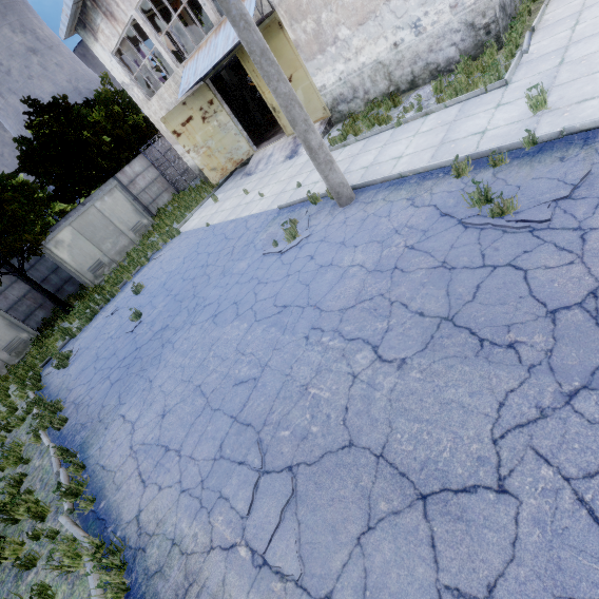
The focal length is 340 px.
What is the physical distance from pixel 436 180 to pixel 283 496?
628 cm

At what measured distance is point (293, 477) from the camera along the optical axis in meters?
4.14

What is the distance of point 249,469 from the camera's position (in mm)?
4600

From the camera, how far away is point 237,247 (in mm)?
10886

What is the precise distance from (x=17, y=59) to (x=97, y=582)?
96830 mm

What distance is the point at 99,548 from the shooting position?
5.11 meters

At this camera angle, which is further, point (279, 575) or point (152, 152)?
point (152, 152)

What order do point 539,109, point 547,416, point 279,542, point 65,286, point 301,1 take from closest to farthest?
point 547,416 → point 279,542 → point 539,109 → point 301,1 → point 65,286

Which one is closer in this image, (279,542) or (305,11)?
(279,542)

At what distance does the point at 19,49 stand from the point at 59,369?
88417 mm

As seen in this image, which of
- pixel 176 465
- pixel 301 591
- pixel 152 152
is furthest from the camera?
pixel 152 152

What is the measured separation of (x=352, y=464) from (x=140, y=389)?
605 centimetres

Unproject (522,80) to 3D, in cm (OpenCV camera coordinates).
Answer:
(511, -501, 761)

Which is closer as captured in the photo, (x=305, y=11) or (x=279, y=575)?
(x=279, y=575)

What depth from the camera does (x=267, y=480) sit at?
4.28m

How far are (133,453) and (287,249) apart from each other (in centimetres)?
545

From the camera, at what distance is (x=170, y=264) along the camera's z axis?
46.5ft

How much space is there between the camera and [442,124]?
27.6ft

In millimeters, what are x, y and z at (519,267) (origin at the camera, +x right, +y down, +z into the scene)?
(2842, -417, 4304)

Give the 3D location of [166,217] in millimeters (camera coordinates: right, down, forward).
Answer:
(-8196, -5039, 20910)

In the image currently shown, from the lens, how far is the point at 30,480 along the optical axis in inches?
319

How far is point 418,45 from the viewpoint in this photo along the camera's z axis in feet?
34.6

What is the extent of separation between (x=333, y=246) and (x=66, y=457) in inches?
292
